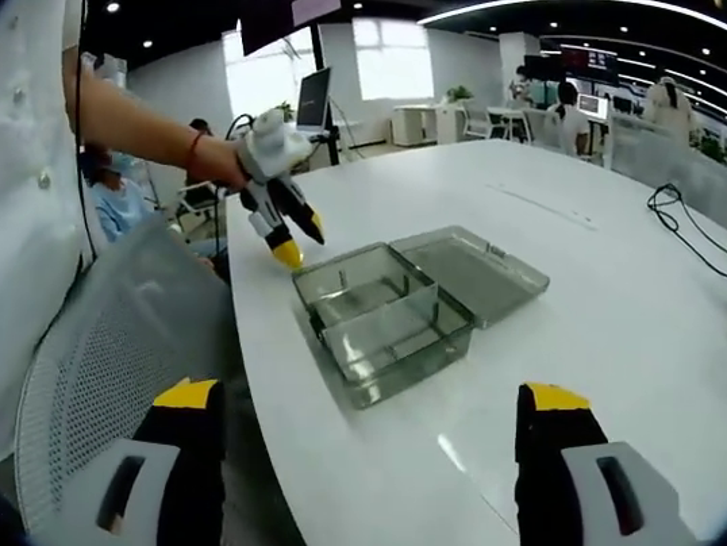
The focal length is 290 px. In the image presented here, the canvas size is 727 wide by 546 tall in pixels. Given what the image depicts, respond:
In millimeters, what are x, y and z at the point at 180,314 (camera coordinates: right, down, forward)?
(-196, 46, 259)

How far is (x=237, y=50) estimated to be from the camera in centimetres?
336.4

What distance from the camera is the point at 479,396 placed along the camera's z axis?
0.202 metres

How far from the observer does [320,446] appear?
18.5 cm

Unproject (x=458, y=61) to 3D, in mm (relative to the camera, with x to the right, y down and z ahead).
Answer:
(2001, -4471, 4592)

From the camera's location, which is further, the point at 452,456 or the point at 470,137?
the point at 470,137

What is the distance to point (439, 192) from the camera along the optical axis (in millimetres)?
575

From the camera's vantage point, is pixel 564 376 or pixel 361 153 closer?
pixel 564 376

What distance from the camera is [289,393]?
229 millimetres

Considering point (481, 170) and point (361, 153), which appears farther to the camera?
point (361, 153)

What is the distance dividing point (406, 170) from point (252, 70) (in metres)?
4.695

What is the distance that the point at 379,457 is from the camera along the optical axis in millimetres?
174

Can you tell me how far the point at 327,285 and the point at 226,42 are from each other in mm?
5318

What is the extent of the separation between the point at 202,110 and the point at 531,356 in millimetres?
5257

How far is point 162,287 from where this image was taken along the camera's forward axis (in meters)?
0.255

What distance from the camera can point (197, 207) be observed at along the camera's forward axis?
2.122 metres

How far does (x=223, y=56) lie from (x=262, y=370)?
530.4 cm

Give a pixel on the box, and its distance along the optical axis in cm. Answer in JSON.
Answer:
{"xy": [377, 315], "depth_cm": 23.5}
